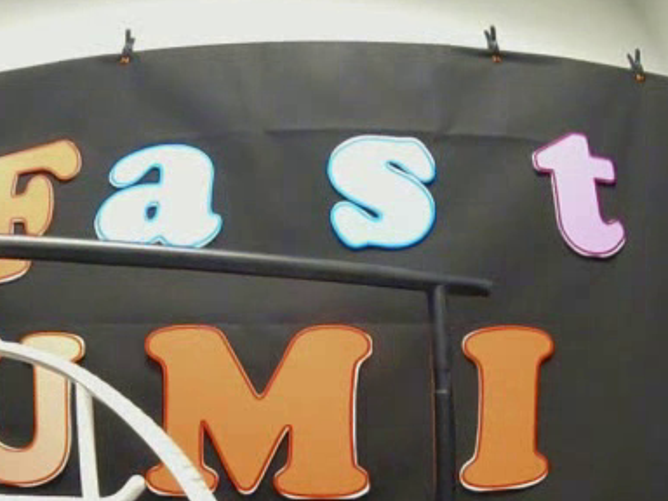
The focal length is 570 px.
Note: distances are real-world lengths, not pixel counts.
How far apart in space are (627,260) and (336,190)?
63.1 cm

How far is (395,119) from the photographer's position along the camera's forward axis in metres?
1.190

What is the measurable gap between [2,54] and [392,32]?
1163 mm

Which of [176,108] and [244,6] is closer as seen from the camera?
[176,108]

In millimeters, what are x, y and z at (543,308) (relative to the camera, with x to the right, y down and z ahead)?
(404, 112, 1007)

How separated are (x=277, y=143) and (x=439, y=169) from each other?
33.7 centimetres

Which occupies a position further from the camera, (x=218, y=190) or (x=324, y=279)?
(x=218, y=190)

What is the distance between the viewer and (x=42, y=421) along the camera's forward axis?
0.857 m

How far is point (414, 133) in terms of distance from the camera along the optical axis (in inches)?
46.20

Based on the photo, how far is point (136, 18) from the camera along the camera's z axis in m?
1.767

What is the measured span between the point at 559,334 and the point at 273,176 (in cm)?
65.3

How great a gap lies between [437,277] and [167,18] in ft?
5.719

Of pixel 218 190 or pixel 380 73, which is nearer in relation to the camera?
pixel 218 190

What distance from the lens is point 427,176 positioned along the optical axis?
3.656 feet

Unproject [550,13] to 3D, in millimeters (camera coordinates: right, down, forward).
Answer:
(997, -1251, 2163)

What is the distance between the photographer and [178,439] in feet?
2.799

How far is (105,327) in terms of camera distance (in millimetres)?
934

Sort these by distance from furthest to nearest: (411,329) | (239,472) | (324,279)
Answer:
(411,329)
(239,472)
(324,279)

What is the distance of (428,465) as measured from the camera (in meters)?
0.874

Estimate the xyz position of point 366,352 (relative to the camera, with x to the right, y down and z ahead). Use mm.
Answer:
(57, 195, 933)

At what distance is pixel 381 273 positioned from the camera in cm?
49.2

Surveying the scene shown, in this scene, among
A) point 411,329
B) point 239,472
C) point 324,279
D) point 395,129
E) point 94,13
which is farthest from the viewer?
point 94,13

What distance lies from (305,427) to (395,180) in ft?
1.868
